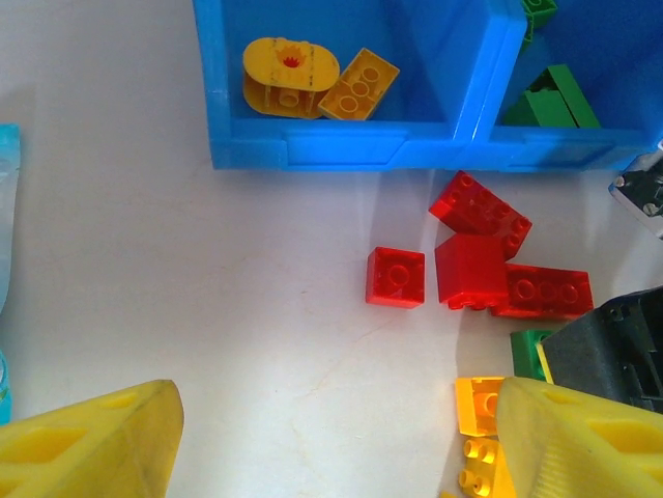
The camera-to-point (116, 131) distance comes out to 264 mm.
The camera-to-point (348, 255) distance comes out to 267 mm.
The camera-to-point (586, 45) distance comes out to 324 mm.
